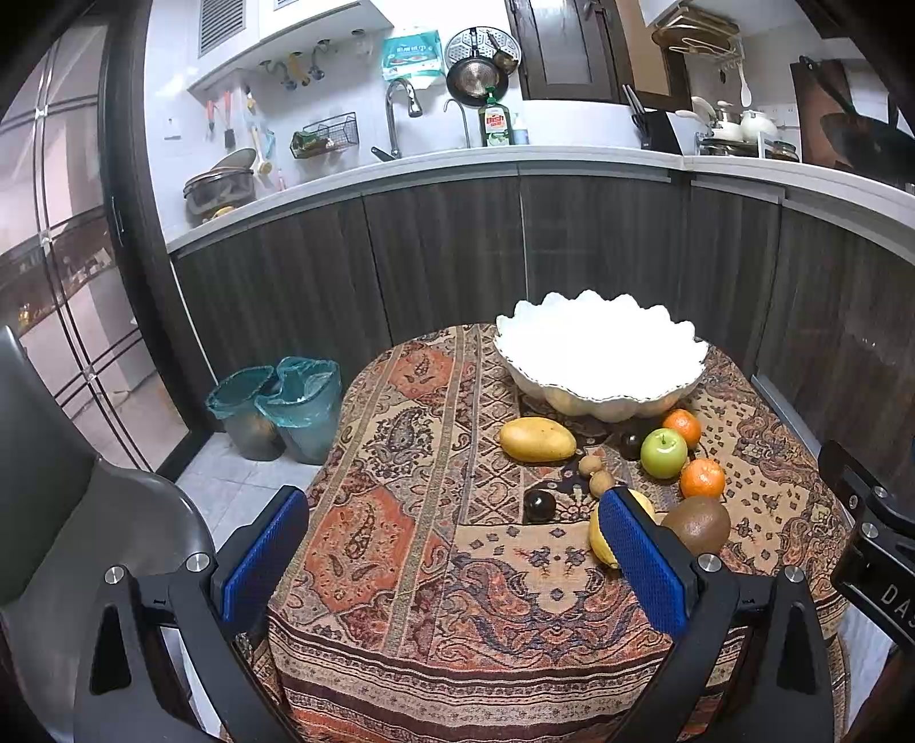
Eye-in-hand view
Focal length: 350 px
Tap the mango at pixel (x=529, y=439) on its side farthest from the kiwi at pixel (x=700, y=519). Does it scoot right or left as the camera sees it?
Right.
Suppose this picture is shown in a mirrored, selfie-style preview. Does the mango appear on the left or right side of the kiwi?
Right.
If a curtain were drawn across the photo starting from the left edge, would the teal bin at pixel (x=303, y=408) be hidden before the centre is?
Yes.
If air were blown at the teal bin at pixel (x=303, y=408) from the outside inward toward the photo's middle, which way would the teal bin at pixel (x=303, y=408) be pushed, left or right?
Right.
